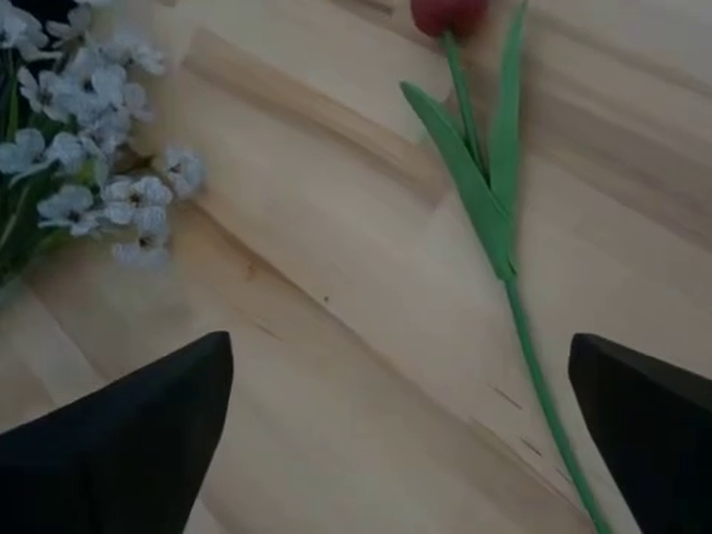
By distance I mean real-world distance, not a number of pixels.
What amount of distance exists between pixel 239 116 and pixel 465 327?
0.587 ft

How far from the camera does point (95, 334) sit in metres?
0.33

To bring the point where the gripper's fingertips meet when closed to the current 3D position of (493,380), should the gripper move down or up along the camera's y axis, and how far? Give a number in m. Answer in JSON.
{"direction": "down", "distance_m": 0.031}

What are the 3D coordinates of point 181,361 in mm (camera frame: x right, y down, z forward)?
(-32, 17, 88)

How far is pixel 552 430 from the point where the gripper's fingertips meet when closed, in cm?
12.3

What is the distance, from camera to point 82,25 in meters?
0.36

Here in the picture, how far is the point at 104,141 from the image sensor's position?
0.32m

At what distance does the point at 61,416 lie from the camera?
68mm

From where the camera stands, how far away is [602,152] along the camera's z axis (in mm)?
197

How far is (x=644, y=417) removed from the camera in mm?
82

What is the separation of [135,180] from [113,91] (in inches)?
2.37

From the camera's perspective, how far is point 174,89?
31.2 centimetres

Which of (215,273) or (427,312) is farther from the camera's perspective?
(215,273)

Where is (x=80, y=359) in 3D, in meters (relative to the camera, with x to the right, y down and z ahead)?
(-0.193, 0.065, 0.337)

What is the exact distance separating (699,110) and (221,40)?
0.26 meters

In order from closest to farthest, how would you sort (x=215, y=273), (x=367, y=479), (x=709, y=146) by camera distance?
(x=709, y=146) < (x=367, y=479) < (x=215, y=273)

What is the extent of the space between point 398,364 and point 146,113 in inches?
9.25

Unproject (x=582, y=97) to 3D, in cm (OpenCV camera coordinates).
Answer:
(9.6, -7.2, 20.2)

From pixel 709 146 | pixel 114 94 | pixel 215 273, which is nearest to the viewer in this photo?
pixel 709 146

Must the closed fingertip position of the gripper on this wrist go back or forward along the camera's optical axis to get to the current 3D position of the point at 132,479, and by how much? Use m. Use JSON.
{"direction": "back", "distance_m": 0.040}

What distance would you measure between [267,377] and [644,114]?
0.22 meters

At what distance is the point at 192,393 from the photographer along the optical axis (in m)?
0.09

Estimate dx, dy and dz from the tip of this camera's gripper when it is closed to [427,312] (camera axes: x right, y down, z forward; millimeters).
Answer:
(22, 2, 117)

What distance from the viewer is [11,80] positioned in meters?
0.36

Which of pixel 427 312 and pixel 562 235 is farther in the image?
pixel 427 312

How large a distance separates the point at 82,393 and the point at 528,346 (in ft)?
0.98

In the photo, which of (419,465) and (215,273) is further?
(215,273)
